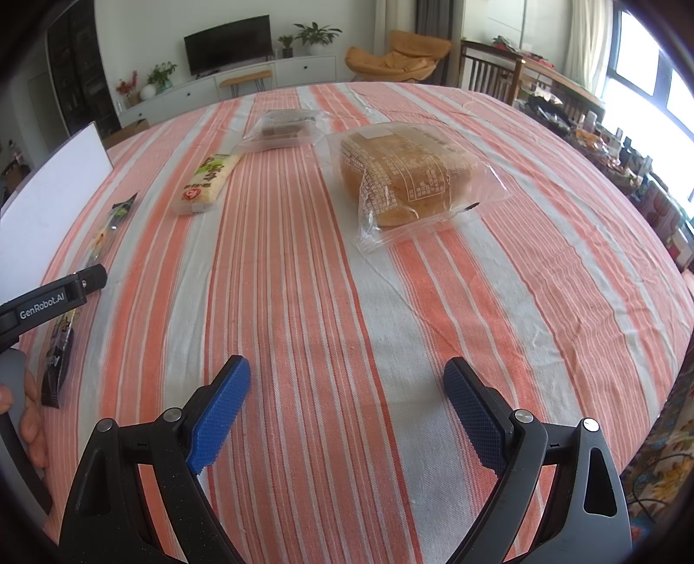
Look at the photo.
Please tell me the depth of the point at (494, 137) as seen from the camera. Give it in centimeters. Reply in plain English.
Answer: Depth: 28.7 centimetres.
Please tell me the depth of the point at (253, 156) as seen from the camera. Give it in centimeters. Reply in plain English.
Answer: Depth: 24.2 centimetres.
Please tell me the depth of the point at (146, 128) as seen from the camera. Give it in centimeters. Reply in plain English.
Answer: Depth: 180.2 centimetres.
Please tell me the depth of the point at (561, 275) as seen from the camera. Give it in centimeters. Reply in plain English.
Answer: Depth: 14.6 centimetres.
Please tell me the depth of the point at (378, 64) as seen from the camera. Give it in centimeters. Reply in plain English.
Answer: Depth: 152.6 centimetres.
Please tell me the depth of the point at (441, 316) as seen from the camera. Give it in centimeters. Reply in plain English.
Answer: Depth: 13.2 centimetres.
camera to the point at (325, 204) distance pls
Give it in centimeters. Reply in plain English.
Answer: Roughly 18.7 centimetres from the viewpoint.
